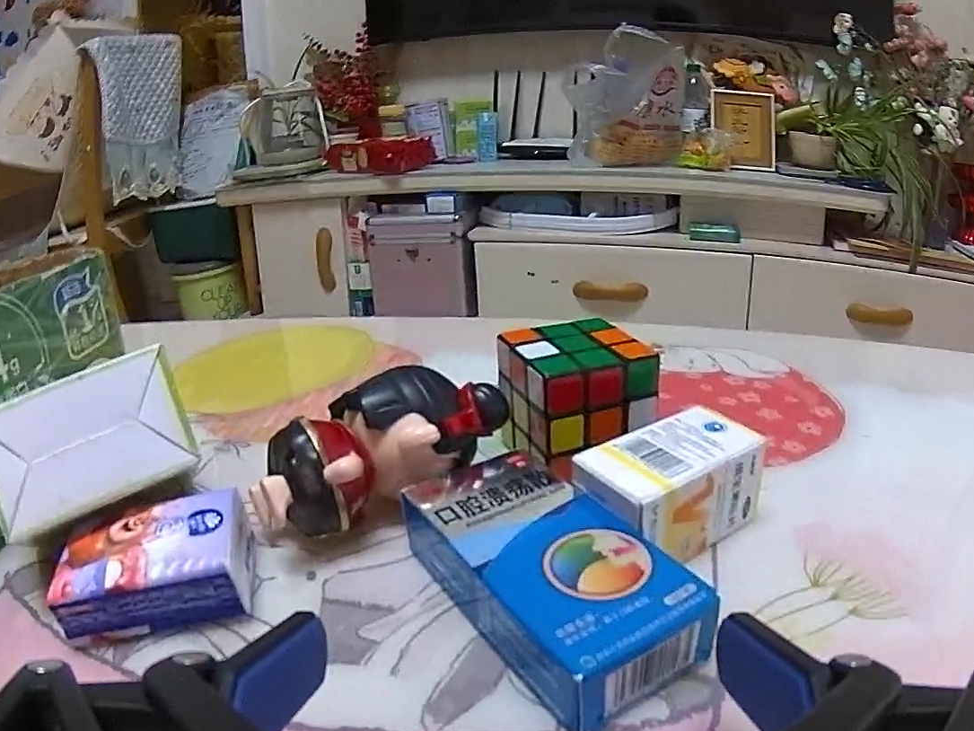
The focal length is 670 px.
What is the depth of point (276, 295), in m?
1.344
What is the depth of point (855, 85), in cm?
105.2
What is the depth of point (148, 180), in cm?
125.1
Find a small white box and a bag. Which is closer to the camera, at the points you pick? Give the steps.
Small white box: pixel (685, 477), depth ≈ 19.9 cm
Bag: pixel (629, 100), depth ≈ 103.5 cm
Comparison: 19.9 < 103.5
Answer: small white box
